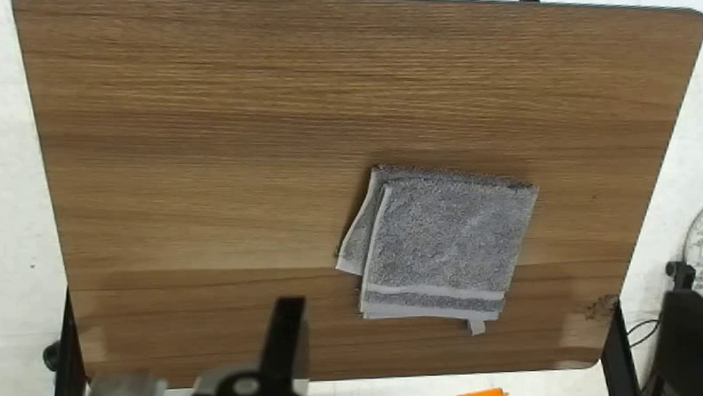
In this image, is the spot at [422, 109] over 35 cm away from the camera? Yes.
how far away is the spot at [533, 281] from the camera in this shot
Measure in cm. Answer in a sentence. The spot at [533, 281] appears at a camera distance of 76.6 cm.
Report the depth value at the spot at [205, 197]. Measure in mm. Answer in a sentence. The estimated depth of the spot at [205, 197] from the camera is 676 mm.
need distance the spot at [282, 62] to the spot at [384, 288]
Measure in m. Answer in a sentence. As the crow flies, the spot at [282, 62] to the spot at [384, 288] is 0.278 m.
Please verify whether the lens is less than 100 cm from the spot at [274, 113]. Yes.
